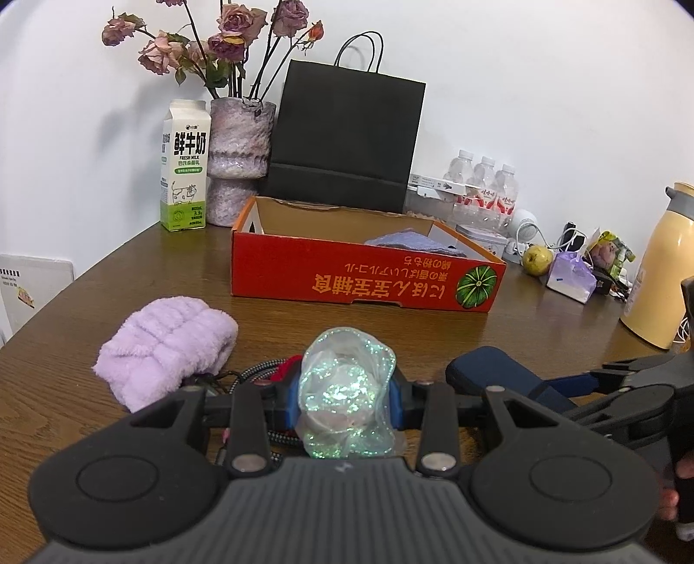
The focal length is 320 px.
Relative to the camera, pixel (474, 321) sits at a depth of 38.1cm.
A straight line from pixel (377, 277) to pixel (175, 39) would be 49.0cm long.
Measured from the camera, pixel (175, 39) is 34.5cm away.
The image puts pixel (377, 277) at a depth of 35.3cm.
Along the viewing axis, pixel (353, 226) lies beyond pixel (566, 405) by 36.7cm.
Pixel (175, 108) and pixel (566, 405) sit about 65.9cm from each other.
